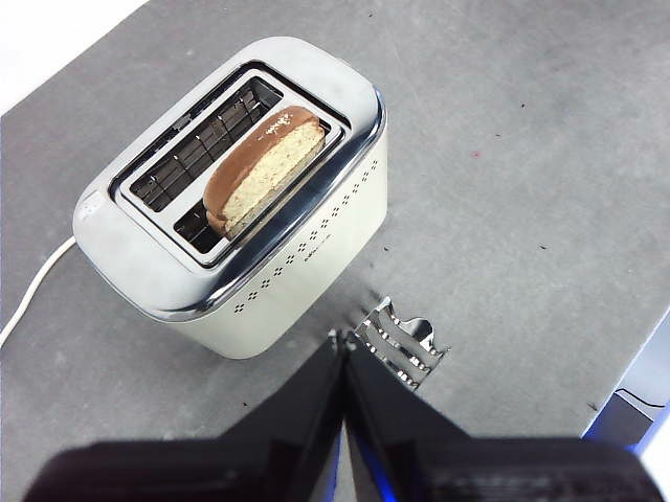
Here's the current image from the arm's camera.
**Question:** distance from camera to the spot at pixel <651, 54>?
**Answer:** 58.5 centimeters

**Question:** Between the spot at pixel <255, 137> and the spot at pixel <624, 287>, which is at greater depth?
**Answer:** the spot at pixel <624, 287>

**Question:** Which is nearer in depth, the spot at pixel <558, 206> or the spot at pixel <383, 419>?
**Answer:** the spot at pixel <383, 419>

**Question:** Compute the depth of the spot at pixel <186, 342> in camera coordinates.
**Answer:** 50.5 centimeters

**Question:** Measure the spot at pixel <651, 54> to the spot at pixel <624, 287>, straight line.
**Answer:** 31.3 centimeters

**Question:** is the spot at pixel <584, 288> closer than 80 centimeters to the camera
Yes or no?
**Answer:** yes

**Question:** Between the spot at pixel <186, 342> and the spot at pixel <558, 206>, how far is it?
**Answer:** 42.6 centimeters

